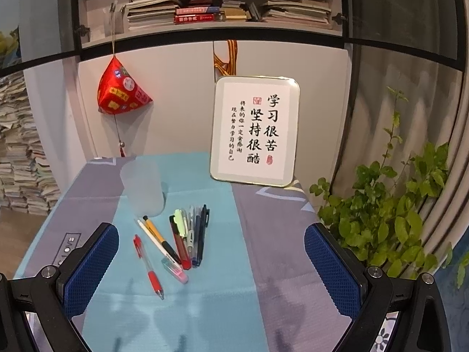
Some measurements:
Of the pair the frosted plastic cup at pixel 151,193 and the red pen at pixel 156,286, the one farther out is the frosted plastic cup.
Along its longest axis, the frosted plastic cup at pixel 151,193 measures 118 millimetres.
